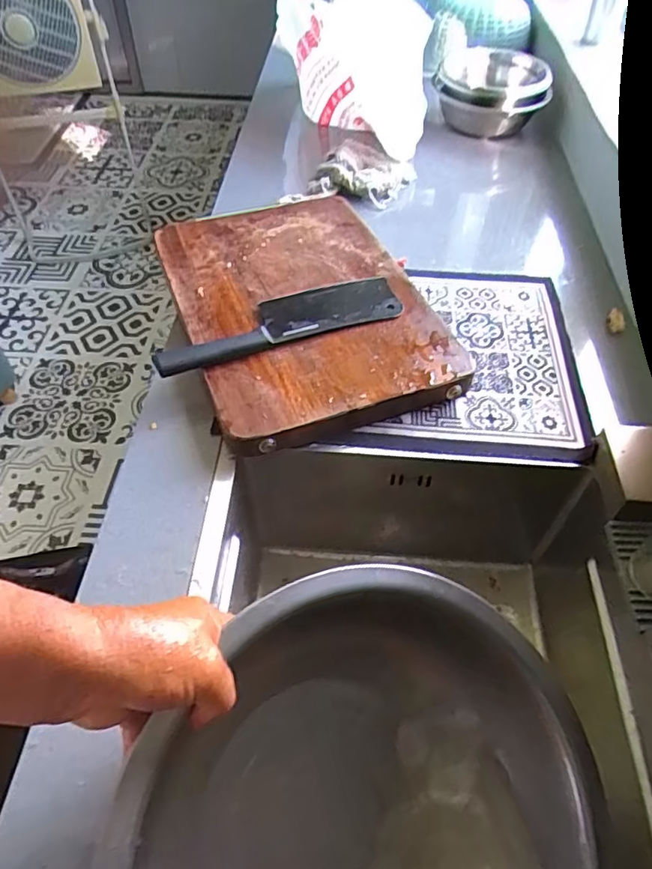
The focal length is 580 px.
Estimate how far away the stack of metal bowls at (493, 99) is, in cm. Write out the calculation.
Edge pixels: (434, 86), (552, 86)
Real span ≈ 21.0 cm
Span in pixels = 552 - 434 = 118 px
Depth = focal length × real span / span in pixels = 580 × 21.0 / 118 = 103.2 cm
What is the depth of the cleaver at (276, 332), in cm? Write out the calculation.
Edge pixels: (153, 357), (394, 292)
Real span ≈ 28.0 cm
Span in pixels = √((394 - 153)² + (357 - 292)²) = 250 px
Depth = focal length × real span / span in pixels = 580 × 28.0 / 250 = 65.0 cm
